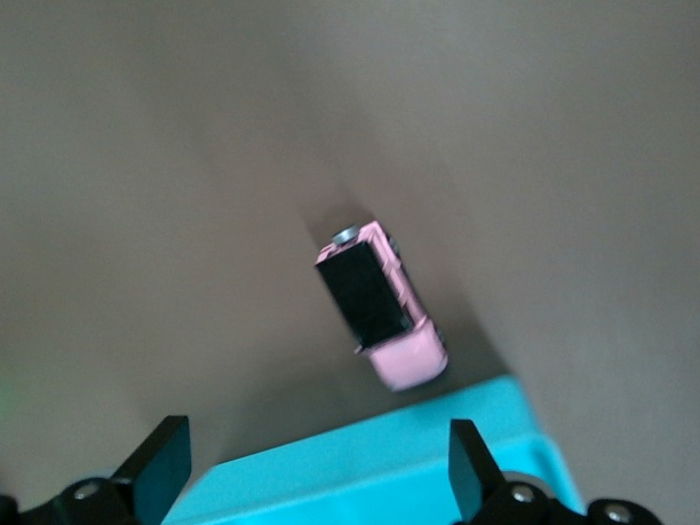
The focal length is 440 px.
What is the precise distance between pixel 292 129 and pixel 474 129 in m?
0.137

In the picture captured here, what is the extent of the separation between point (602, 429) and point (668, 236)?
6.11 inches

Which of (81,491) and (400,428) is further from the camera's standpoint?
(400,428)

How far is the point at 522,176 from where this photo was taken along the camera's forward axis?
317mm

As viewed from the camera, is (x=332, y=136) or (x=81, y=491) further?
(x=332, y=136)

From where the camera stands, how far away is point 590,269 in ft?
1.048

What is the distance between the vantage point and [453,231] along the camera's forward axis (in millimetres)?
335

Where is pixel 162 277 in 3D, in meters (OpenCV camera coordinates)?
(-0.167, 0.013, 0.395)

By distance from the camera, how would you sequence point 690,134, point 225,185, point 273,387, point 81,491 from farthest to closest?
point 273,387 > point 225,185 > point 690,134 > point 81,491

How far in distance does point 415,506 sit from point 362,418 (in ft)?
0.293

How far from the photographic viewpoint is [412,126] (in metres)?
0.326

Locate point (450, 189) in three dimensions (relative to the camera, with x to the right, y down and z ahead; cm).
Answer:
(7.4, -5.4, 32.9)

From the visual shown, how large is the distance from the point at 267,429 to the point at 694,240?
1.217 ft

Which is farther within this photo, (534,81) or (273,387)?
(273,387)

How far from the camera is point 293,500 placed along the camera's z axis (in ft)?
0.879

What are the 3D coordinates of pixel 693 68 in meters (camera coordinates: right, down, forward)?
(0.222, -0.125, 0.283)

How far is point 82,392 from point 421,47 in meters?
0.445

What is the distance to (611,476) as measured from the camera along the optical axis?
0.346 m

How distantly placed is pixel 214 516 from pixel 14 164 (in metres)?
0.356

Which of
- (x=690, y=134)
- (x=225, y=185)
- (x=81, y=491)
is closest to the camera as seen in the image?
(x=81, y=491)

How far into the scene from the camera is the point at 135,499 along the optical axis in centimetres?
11.3

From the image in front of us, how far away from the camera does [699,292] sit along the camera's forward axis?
0.308m

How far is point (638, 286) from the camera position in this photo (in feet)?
1.033
